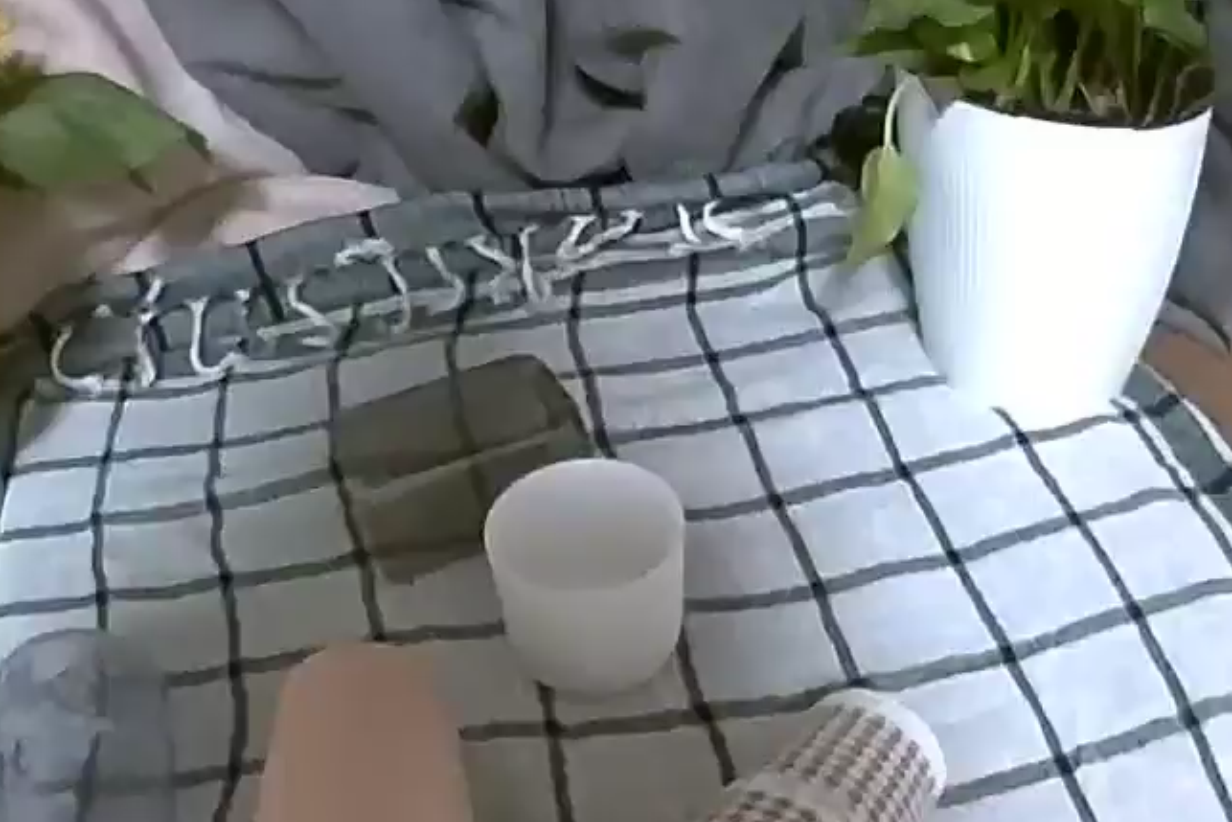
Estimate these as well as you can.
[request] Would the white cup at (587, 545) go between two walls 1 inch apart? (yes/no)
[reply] no
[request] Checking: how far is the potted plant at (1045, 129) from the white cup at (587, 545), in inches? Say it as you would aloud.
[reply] nine inches
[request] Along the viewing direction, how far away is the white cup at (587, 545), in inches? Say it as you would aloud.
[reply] sixteen inches
